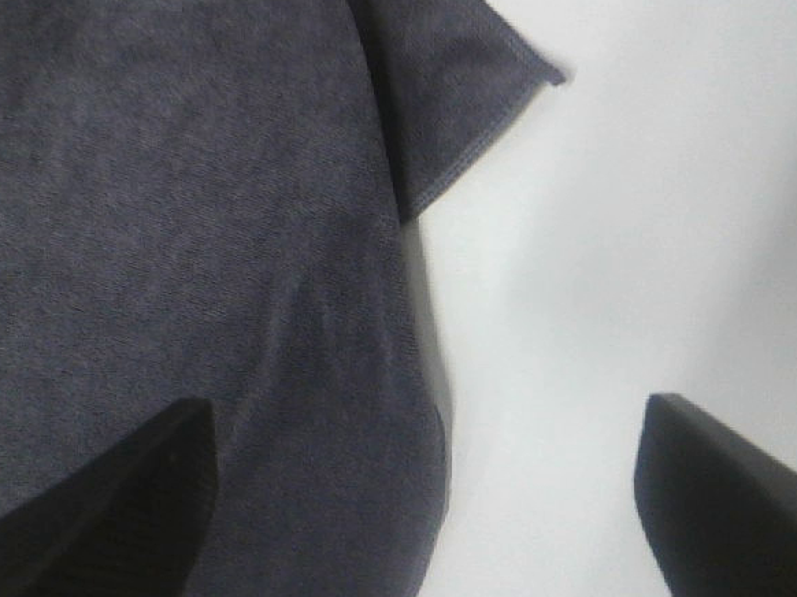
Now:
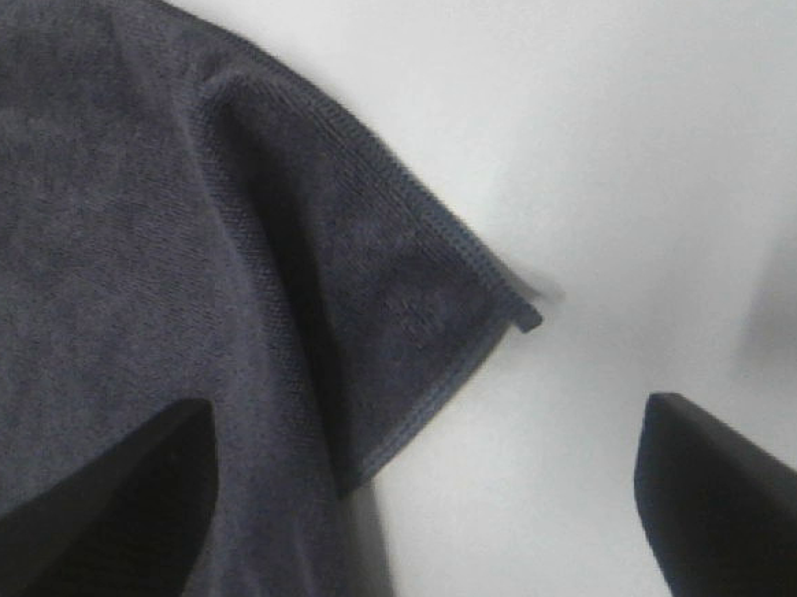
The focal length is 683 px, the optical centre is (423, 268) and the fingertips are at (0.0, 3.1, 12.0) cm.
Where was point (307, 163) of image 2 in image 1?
out of view
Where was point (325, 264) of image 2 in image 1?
[399, 47]
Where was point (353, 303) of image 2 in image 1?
[419, 78]
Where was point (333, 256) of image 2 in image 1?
[405, 40]
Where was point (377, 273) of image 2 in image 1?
[440, 52]
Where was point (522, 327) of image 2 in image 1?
[553, 83]
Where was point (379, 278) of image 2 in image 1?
[441, 57]
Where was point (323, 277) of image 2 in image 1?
[397, 57]
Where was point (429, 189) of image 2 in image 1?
out of view
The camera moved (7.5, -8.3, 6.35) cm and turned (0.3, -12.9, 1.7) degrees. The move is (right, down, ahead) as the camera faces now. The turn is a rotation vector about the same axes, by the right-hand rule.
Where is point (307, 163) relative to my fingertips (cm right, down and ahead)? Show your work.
In image 1: out of view, so can't triangulate
Depth ≈ 19.4 cm
Right of the camera = (x − centre x) × depth ÷ focal length = (307 − 423) × 19.4 ÷ 683 = -3.3 cm
Down from the camera = (y − centre y) × depth ÷ focal length = (163 − 268) × 19.4 ÷ 683 = -3.0 cm
From the fingertips = (right, down, depth) − fingertips = (-3.3, -3.0, 19.4) − (0.0, 3.1, 12.0) = (-3.3, -6.1, 7.4) cm
Between the fingers? no
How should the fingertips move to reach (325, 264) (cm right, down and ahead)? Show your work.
In image 1: (399, 47)
Lens distortion: small
Corrected for the turn = (399, 47) rotated by (-0.3, 12.9, -1.7) degrees = (548, 46)
Shift in x = 548 − 325 = 223 px
Pixels from centre = 548 − 423 = 125 px
Depth = (focal length × move right − pixels from centre × move ahead) ÷ shift = (683 × 7.5 − 125 × 6.35) ÷ 223 = (5122.5 − 793.75) ÷ 223 = 4328.75 ÷ 223 = 19.4 cm
Right of the camera = (x − centre x) × depth ÷ focal length = (325 − 423) × 19.4 ÷ 683 = -2.8 cm
Down from the camera = (y − centre y) × depth ÷ focal length = (264 − 268) × 19.4 ÷ 683 = -0.1 cm
From the fingertips = (right, down, depth) − fingertips = (-2.8, -0.1, 19.4) − (0.0, 3.1, 12.0) = (-2.8, -3.2, 7.4) cm
Between the fingers? no
